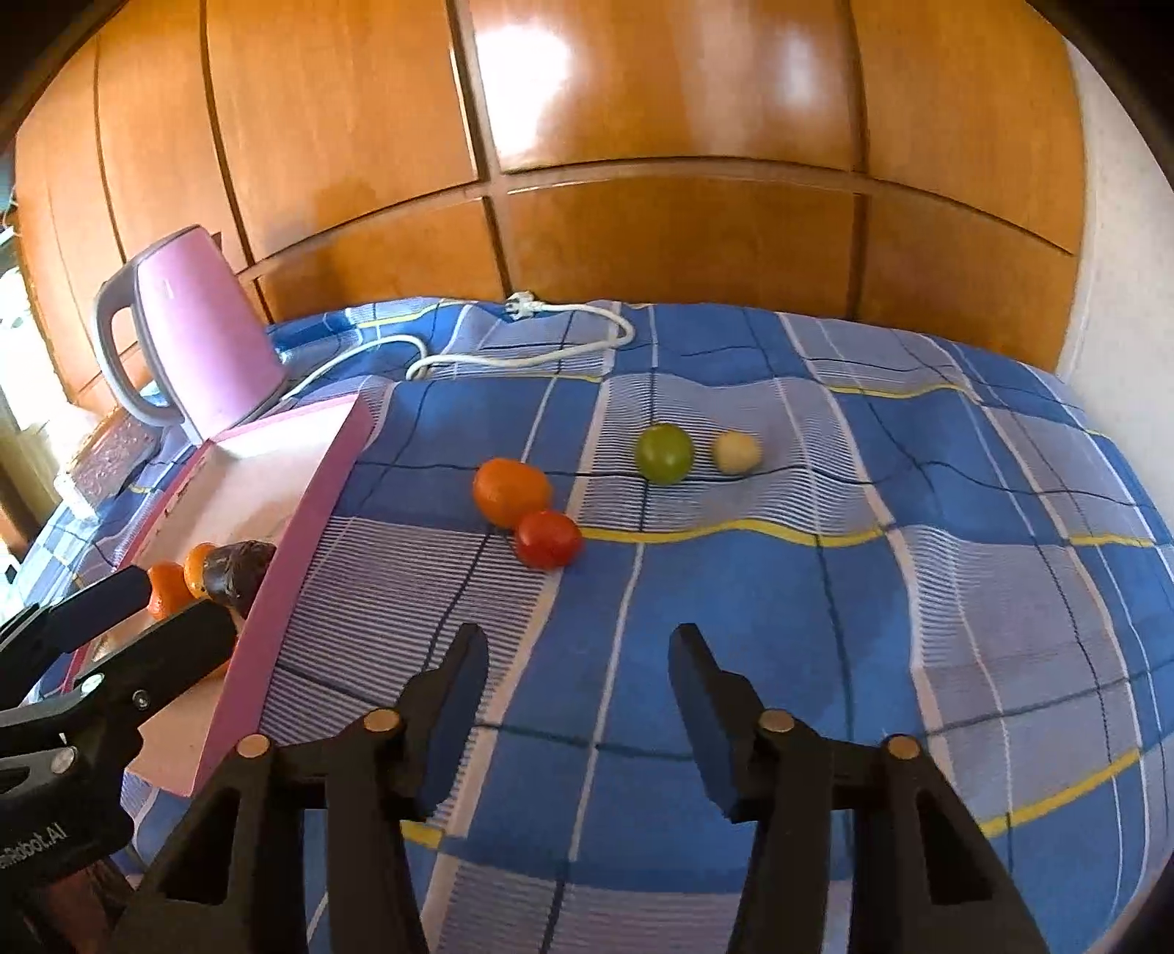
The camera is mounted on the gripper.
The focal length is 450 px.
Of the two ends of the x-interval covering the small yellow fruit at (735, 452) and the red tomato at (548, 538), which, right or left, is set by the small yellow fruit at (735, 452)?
Right
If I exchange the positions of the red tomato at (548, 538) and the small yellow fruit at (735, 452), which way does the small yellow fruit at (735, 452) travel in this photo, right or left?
Left
